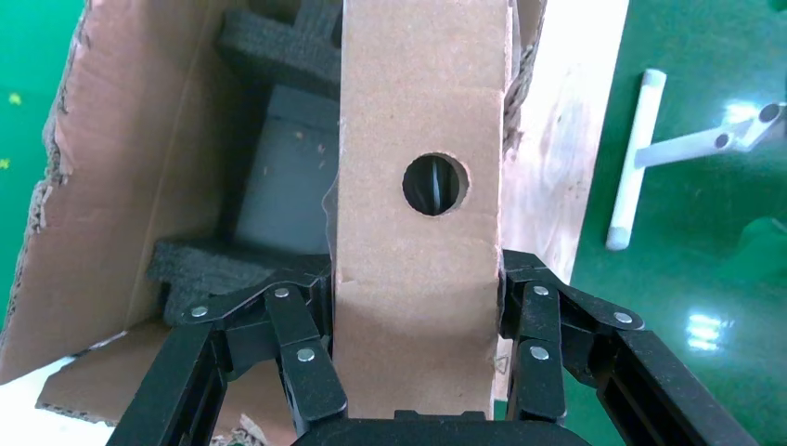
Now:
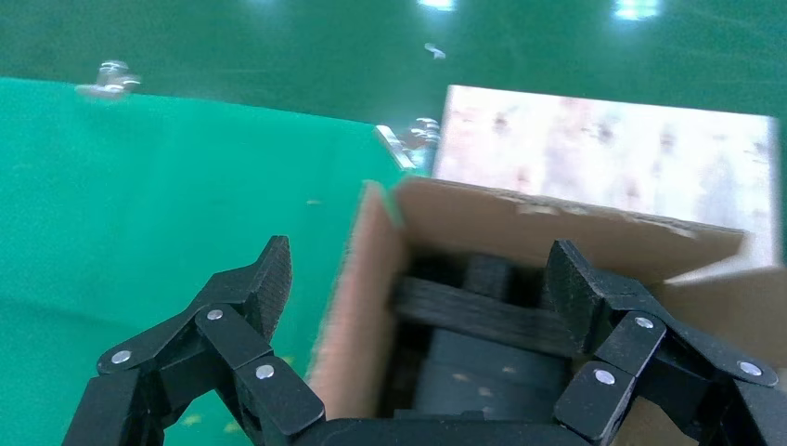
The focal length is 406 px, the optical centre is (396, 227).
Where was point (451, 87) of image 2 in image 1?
out of view
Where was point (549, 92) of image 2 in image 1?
out of view
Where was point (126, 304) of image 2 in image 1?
out of view
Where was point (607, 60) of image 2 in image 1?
out of view
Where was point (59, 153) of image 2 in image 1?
out of view
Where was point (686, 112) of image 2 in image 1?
out of view
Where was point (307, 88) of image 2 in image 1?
out of view
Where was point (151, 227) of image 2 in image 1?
out of view
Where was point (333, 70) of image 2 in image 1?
out of view
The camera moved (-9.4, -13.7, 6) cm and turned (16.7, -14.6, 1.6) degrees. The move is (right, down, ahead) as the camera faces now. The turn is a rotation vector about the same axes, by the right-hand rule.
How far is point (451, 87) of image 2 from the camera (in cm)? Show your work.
In image 1: out of view, so can't triangulate
Depth by eye ~ 55.3 cm
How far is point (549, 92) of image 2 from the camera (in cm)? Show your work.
In image 1: out of view, so can't triangulate
Depth by eye ~ 53.8 cm
